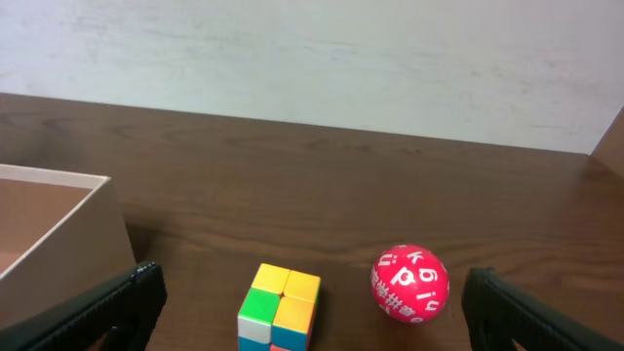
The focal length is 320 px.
From the image, the width of the red lettered ball at x=410, y=284 is estimated at 5.9 centimeters.
The camera sees the red lettered ball at x=410, y=284 at a depth of 24.1 centimeters.
The real-world distance between the red lettered ball at x=410, y=284 and the colour cube at x=276, y=315 is approximately 10.4 centimeters.
